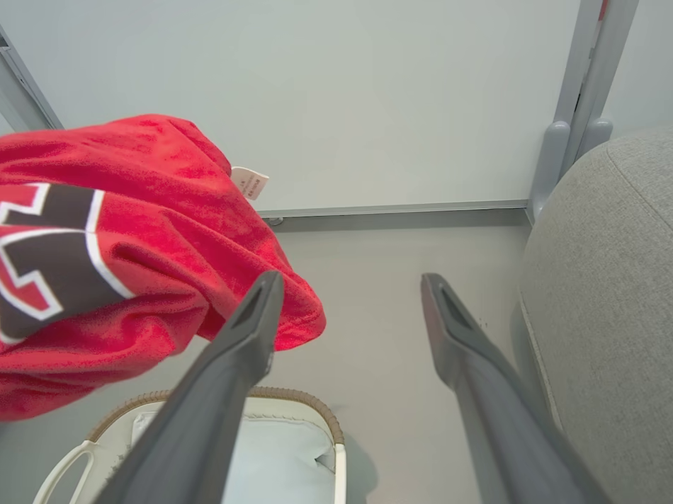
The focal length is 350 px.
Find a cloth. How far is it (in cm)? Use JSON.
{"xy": [98, 245], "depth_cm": 11.9}
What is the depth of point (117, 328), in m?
0.124
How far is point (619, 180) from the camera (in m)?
0.308
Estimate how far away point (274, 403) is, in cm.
39.7
